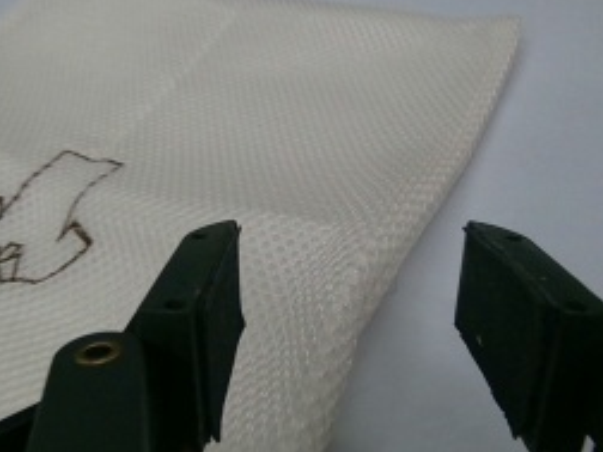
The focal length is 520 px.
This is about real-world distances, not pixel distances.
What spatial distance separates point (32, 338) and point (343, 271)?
0.105m

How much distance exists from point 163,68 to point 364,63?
102 millimetres

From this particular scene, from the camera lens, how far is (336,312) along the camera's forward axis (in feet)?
0.526

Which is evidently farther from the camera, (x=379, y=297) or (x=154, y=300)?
(x=379, y=297)

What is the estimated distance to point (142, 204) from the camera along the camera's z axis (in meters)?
0.207

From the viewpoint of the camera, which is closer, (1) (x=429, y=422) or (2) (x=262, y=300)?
(1) (x=429, y=422)

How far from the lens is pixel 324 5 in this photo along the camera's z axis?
0.299 metres

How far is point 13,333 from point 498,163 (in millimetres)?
188

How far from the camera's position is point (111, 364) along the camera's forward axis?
0.068m

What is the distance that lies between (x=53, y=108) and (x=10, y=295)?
10.9 cm

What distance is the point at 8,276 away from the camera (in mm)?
187

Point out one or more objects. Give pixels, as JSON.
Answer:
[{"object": "mesh", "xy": [195, 113]}]

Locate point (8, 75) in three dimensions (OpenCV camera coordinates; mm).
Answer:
(-154, -79, 275)

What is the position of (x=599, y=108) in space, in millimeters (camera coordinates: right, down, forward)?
(129, -51, 225)

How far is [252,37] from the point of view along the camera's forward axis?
28.3 cm

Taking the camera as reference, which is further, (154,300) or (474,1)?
(474,1)

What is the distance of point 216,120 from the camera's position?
0.239m

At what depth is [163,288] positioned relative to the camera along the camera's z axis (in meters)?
0.081
